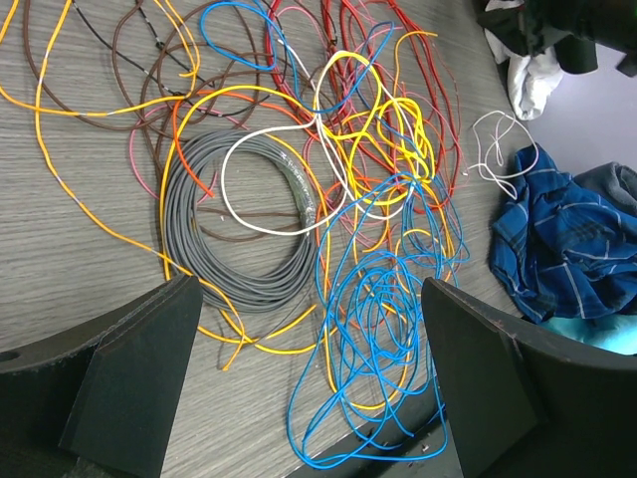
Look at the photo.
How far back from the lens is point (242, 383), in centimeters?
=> 24cm.
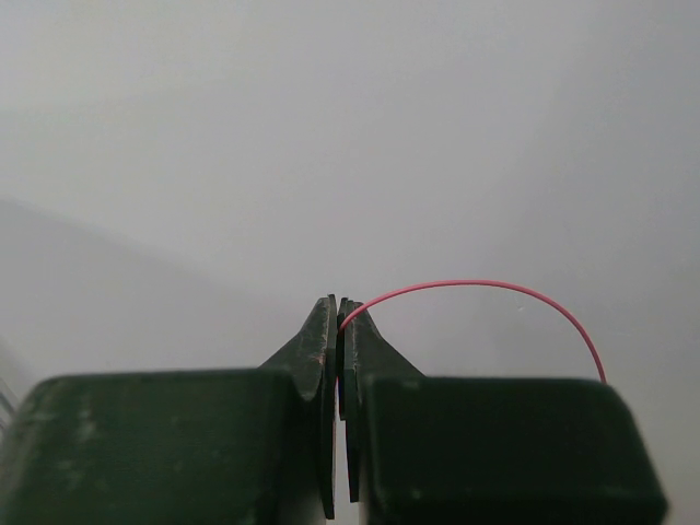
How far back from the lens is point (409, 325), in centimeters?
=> 30cm.
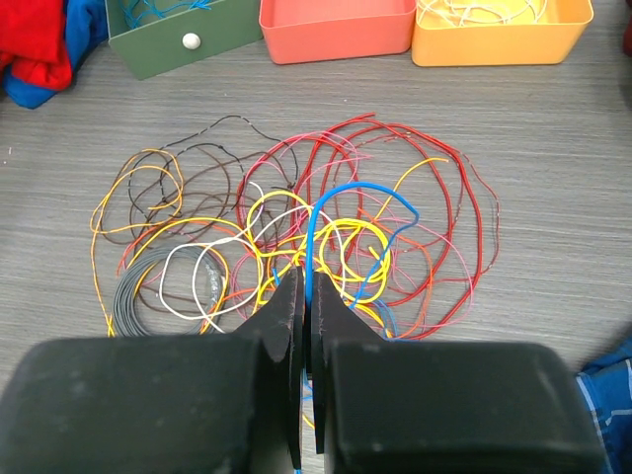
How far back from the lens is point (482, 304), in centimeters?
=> 37cm.
